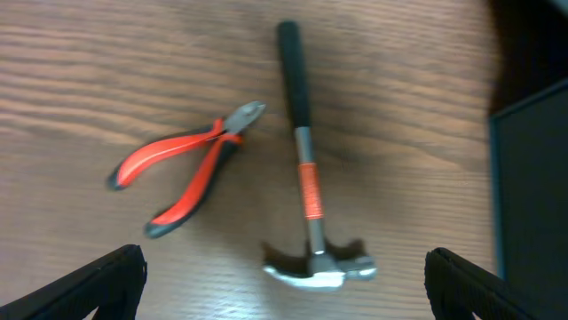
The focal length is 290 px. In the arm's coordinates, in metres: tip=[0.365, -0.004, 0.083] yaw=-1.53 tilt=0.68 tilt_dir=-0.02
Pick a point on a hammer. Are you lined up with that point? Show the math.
Hammer: pixel (330, 270)
Going straight down, the gripper lands at: (277, 244)
Error right in the picture ≈ 0.031 m
Error up in the picture ≈ -0.014 m
Picture right, in the arm's axes = (cos(yaw), sin(yaw)) = (cos(-1.53), sin(-1.53)) = (0.041, -0.999)
Picture up, in the arm's axes = (-sin(yaw), cos(yaw)) = (0.999, 0.041)
Move = error right * picture right + error up * picture up = 0.031 * (0.041, -0.999) + (-0.014) * (0.999, 0.041) = (-0.013, -0.032) m
New position = tip + move = (0.365, -0.004) + (-0.013, -0.032) = (0.352, -0.036) m
Length of the move = sqrt((-0.013)^2 + (-0.032)^2) = 0.035 m
Lined up (within 0.02 m)? 0.035 >= 0.02, so no
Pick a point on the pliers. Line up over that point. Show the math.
Pliers: pixel (225, 129)
Going straight down, the gripper lands at: (277, 244)
Error right in the picture ≈ -0.035 m
Error up in the picture ≈ 0.073 m
Picture right, in the arm's axes = (cos(yaw), sin(yaw)) = (cos(-1.53), sin(-1.53)) = (0.041, -0.999)
Picture up, in the arm's axes = (-sin(yaw), cos(yaw)) = (0.999, 0.041)
Move = error right * picture right + error up * picture up = -0.035 * (0.041, -0.999) + 0.073 * (0.999, 0.041) = (0.071, 0.038) m
New position = tip + move = (0.365, -0.004) + (0.071, 0.038) = (0.436, 0.034) m
Length of the move = sqrt(0.071^2 + 0.038^2) = 0.081 m
Lined up before moving (within 0.02 m)? 0.081 >= 0.02, so no
